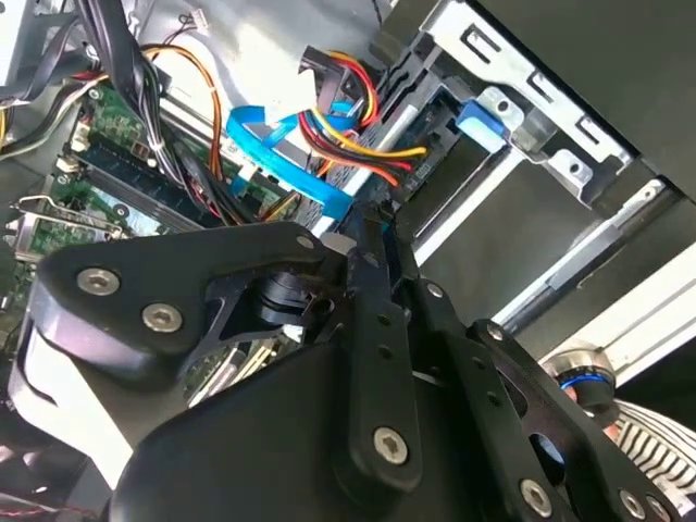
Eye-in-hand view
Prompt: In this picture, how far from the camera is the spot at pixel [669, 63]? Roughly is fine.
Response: 5 inches, roughly.

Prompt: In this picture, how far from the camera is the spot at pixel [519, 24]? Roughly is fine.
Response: 5 inches, roughly.

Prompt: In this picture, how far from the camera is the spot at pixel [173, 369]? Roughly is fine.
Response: 3 inches, roughly.

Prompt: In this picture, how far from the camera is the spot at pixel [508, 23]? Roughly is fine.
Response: 5 inches, roughly.

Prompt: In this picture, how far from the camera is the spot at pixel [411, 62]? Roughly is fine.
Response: 8 inches, roughly.

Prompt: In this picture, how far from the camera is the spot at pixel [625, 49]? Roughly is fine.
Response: 5 inches, roughly.

